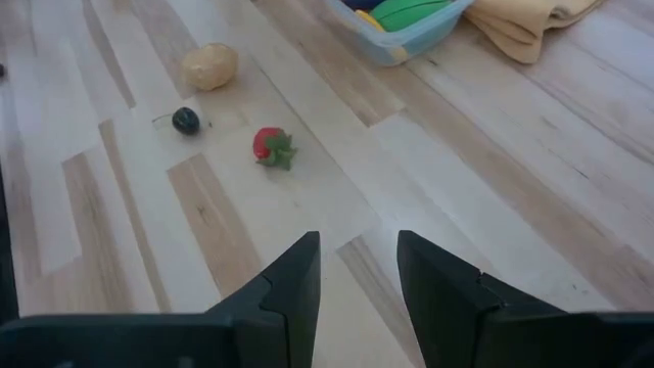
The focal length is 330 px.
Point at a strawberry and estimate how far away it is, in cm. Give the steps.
Pixel: (273, 149)
Edges: (254, 143), (296, 151)
Size in the image = sqrt((296 - 254)^2 + (151 - 143)^2) = 43 px
Real size: about 3.8 cm
Distance from the camera = focal length * real size / size in the image = 330 * 3.8 / 43 = 29.2 cm
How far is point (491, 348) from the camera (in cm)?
5.6
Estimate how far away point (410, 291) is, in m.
0.093
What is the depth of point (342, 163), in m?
0.293
